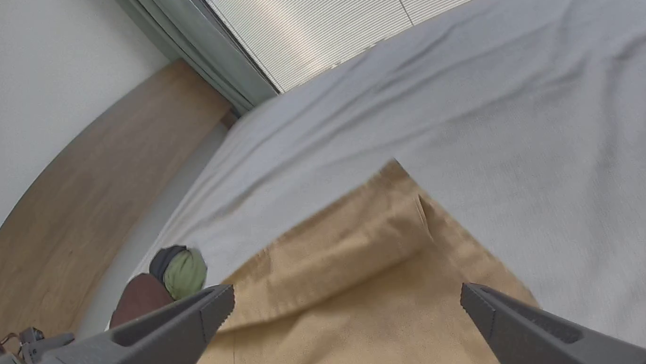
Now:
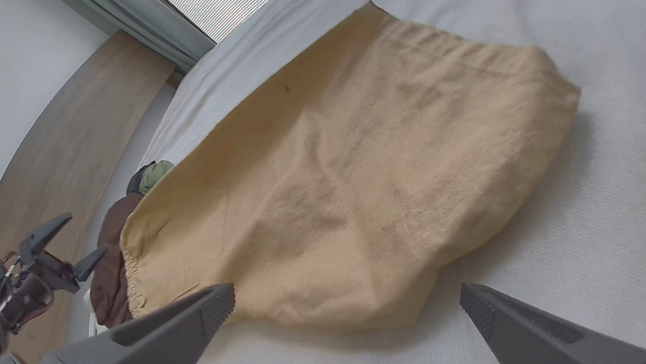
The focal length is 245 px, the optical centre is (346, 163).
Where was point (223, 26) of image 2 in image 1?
[289, 72]
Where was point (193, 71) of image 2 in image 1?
[246, 119]
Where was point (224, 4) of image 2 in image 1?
[293, 49]
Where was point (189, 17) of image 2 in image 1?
[254, 59]
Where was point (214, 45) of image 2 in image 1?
[276, 94]
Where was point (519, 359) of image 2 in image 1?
on the gripper
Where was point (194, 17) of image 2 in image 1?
[259, 60]
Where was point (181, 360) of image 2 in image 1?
on the gripper
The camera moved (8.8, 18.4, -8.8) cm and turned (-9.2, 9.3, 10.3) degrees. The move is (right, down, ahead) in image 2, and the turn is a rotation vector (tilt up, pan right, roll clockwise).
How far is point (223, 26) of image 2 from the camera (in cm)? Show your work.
Same point in image 1: (289, 72)
Lens distortion: too large to triangulate
Estimated depth ≈ 111.9 cm
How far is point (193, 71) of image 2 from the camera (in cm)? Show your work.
Same point in image 1: (246, 119)
Lens distortion: too large to triangulate
Estimated depth ≈ 107.7 cm
